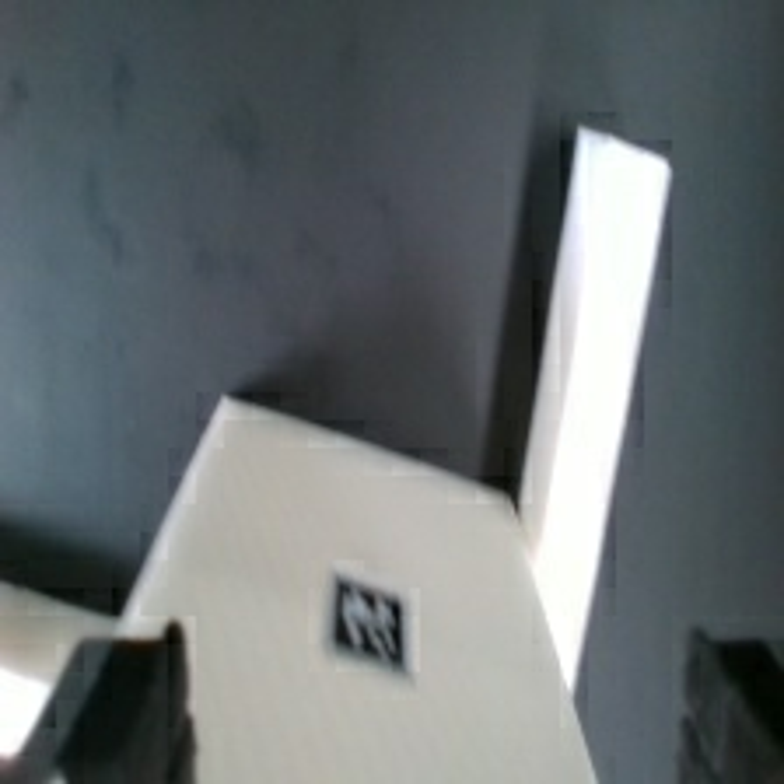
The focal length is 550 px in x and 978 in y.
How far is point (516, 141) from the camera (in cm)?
20.9
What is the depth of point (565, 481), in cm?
20.1
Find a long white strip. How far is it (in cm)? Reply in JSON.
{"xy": [617, 201], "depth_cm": 18.5}
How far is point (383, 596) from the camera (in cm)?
15.8
